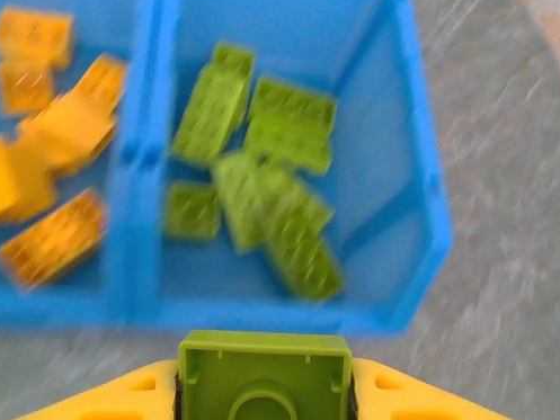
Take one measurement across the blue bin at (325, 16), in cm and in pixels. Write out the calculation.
Physical size ≈ 15.1 cm
Opposite edges: (142, 136), (435, 145)
Size in pixels = √((435 - 142)² + (145 - 136)²) = 293 px
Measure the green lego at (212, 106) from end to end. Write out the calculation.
Physical size ≈ 6.7 cm
Opposite edges: (191, 164), (226, 72)
Size in pixels = √((226 - 191)² + (164 - 72)²) = 98 px
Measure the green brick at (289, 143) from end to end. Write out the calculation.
Physical size ≈ 6.5 cm
Opposite edges: (248, 128), (330, 159)
Size in pixels = √((330 - 248)² + (159 - 128)²) = 88 px
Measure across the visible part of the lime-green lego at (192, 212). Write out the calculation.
Physical size ≈ 3.6 cm
Opposite edges: (191, 237), (195, 182)
Size in pixels = √((195 - 191)² + (237 - 182)²) = 55 px
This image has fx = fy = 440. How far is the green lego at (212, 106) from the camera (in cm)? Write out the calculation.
Depth = focal length × physical size / size in pixels = 440 × 6.7 / 98 = 30.1 cm
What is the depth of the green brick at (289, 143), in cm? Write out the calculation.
Depth = focal length × physical size / size in pixels = 440 × 6.5 / 88 = 32.5 cm
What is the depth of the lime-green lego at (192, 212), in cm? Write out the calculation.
Depth = focal length × physical size / size in pixels = 440 × 3.6 / 55 = 28.8 cm
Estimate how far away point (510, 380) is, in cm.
31.5
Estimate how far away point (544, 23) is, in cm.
52.8
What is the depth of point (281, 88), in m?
0.340
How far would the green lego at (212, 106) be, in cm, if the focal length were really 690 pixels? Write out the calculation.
Depth = focal length × physical size / size in pixels = 690 × 6.7 / 98 = 47.2 cm
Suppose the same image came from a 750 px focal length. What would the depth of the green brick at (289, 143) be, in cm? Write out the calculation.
Depth = focal length × physical size / size in pixels = 750 × 6.5 / 88 = 55.4 cm
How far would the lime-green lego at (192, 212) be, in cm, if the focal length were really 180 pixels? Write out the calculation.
Depth = focal length × physical size / size in pixels = 180 × 3.6 / 55 = 11.8 cm
